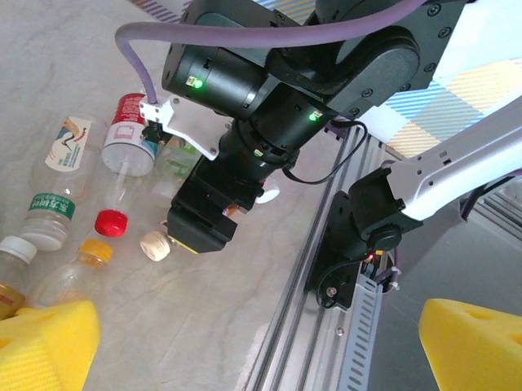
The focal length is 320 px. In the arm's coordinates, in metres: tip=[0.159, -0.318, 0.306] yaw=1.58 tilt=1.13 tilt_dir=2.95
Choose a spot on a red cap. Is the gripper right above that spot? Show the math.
Red cap: pixel (111, 221)
Where the gripper would land: below the image
Offset right in the image: about -0.070 m
Offset up in the image: about 0.155 m
Image right, in the arm's axes = (cos(yaw), sin(yaw)) = (cos(1.58), sin(1.58)) = (-0.009, 1.000)
Image up, in the arm's axes = (-sin(yaw), cos(yaw)) = (-1.000, -0.009)
Move = offset right * image right + offset up * image up = -0.070 * (-0.009, 1.000) + 0.155 * (-1.000, -0.009) = (-0.154, -0.071) m
Target = tip + move = (0.159, -0.318) + (-0.154, -0.071) = (0.005, -0.389) m
Distance to move = sqrt((-0.154)^2 + (-0.071)^2) = 0.170 m
Lined up (within 0.02 m)? 0.170 >= 0.02, so no
